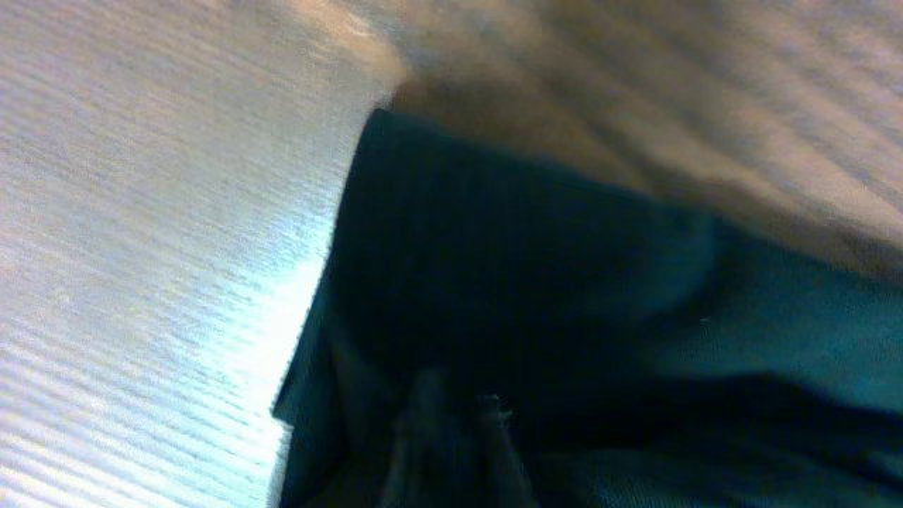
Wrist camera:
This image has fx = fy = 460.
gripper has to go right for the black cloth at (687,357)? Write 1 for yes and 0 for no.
1
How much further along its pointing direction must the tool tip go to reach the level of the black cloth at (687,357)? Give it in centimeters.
The black cloth at (687,357): 4.4 centimeters.
